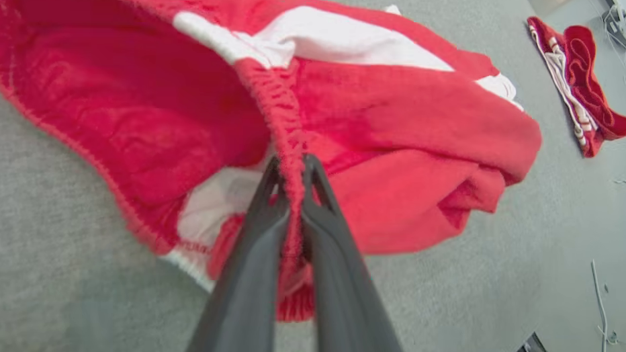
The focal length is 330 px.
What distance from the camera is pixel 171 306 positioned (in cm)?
12.4

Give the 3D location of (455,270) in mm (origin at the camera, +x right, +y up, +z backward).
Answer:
(91, -60, -225)

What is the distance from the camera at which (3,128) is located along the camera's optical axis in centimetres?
10.2

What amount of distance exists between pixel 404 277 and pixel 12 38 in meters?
0.217

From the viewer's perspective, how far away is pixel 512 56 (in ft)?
1.212

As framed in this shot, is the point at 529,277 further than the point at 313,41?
Yes

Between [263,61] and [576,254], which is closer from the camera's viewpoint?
[263,61]

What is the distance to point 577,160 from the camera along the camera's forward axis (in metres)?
0.400

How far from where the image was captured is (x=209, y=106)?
123 millimetres

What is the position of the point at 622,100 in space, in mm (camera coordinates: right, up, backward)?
(1962, 478, -2129)

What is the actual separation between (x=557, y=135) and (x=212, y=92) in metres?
0.407

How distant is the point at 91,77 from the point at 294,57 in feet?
0.260

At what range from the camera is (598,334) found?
3.416 ft

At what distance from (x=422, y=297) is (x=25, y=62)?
0.226 metres

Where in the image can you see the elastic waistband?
(285,109)

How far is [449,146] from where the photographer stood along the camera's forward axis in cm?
15.3

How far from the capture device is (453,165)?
157 mm

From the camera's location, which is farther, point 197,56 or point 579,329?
point 579,329
